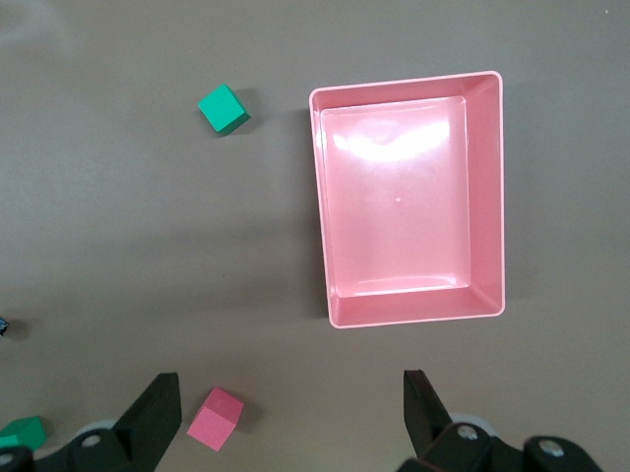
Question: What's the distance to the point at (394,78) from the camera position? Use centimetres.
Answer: Somewhere near 56.2 centimetres.

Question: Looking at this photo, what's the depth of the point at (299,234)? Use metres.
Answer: Approximately 0.610 metres.

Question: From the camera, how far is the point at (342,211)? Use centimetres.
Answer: It's roughly 59.9 centimetres from the lens.

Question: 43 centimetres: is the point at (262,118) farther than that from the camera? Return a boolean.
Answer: true

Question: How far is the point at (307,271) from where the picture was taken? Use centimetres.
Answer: 62.0 centimetres from the camera.

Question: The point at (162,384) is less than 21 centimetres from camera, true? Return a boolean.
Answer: true

